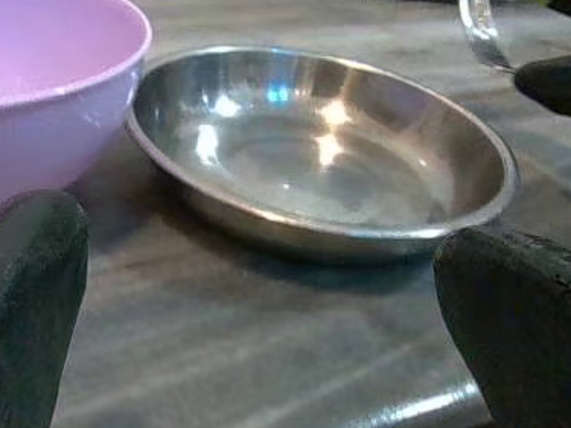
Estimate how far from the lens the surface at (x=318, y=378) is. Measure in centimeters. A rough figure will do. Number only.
18
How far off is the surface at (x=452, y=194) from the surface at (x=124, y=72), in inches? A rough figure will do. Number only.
6
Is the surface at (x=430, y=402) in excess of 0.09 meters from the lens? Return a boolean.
true
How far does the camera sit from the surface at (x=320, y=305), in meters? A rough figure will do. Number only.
0.20
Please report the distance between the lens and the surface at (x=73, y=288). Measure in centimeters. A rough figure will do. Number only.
9
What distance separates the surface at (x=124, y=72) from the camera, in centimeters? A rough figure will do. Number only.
17
